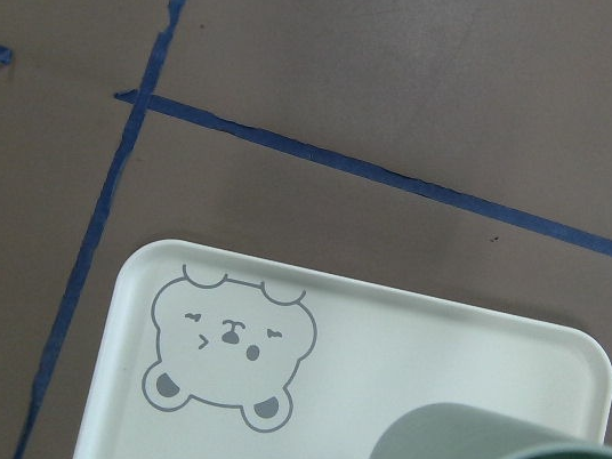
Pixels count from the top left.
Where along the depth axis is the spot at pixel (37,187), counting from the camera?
It's about 13.3 inches away.
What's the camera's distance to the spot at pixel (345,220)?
Close to 13.2 inches.
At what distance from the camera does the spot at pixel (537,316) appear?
I'd say 13.1 inches.
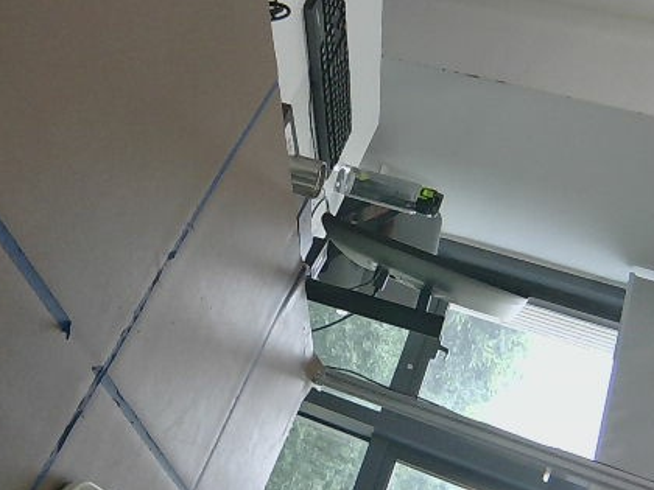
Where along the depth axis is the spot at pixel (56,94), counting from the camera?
It's about 19.0 inches away.
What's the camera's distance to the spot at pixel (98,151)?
Close to 21.8 inches.
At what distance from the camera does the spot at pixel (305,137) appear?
I'd say 48.5 inches.
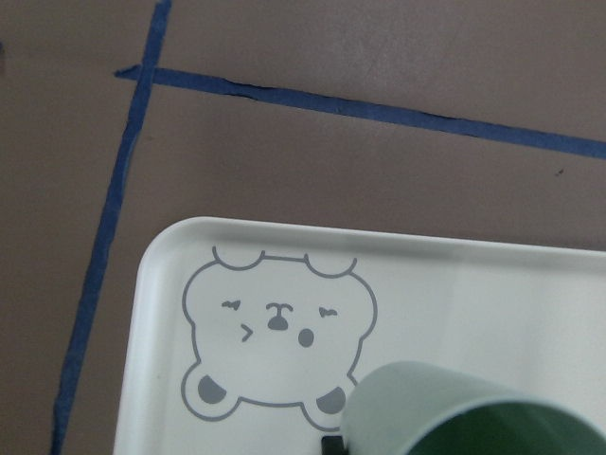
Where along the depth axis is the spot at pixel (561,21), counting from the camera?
It's about 10.2 inches away.
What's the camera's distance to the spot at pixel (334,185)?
Close to 9.6 inches.
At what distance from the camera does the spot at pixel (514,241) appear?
I'd say 9.4 inches.
